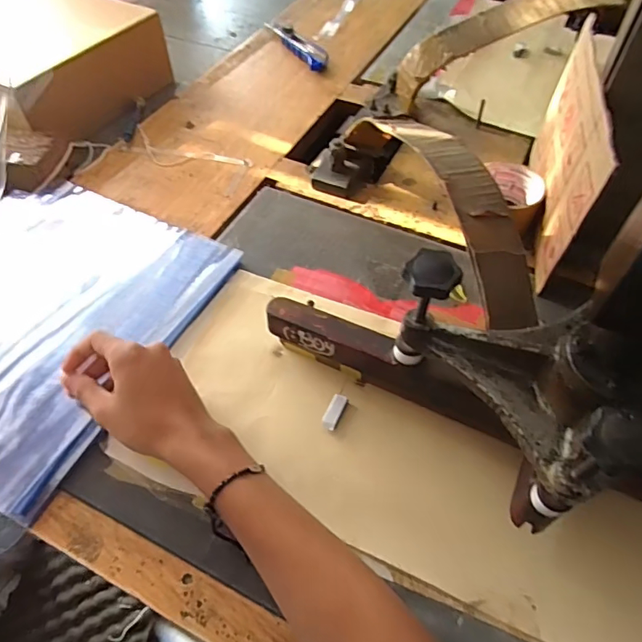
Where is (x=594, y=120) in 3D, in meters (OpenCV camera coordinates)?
(0.240, -0.175, 0.426)

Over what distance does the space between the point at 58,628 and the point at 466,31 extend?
4.340 ft

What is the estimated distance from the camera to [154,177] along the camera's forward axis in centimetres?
62.9

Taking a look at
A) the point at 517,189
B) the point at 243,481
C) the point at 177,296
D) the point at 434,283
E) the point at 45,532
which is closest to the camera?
the point at 434,283

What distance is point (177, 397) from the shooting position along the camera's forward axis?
36.6cm

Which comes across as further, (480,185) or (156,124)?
(156,124)

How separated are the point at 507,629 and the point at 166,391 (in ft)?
0.961

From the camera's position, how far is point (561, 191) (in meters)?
0.476

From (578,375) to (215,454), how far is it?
0.237m

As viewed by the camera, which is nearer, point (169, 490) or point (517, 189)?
point (169, 490)

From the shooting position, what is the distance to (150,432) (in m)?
0.341

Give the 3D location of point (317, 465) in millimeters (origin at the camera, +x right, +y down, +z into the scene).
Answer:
(-3, 116, 384)

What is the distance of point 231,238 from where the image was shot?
1.804ft

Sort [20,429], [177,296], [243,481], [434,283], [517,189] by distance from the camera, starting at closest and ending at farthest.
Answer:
[434,283], [243,481], [20,429], [177,296], [517,189]

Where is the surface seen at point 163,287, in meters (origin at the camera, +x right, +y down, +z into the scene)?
(-0.159, -0.033, 0.489)

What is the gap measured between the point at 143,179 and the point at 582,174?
504 millimetres

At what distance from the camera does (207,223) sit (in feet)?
1.873

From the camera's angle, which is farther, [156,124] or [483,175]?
[156,124]

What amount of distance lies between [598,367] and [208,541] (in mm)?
290

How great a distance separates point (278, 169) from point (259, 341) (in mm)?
279

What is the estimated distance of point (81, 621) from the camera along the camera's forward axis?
1.005 meters

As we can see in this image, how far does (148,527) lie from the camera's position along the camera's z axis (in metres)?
0.361

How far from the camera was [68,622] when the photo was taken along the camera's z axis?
101.5 centimetres
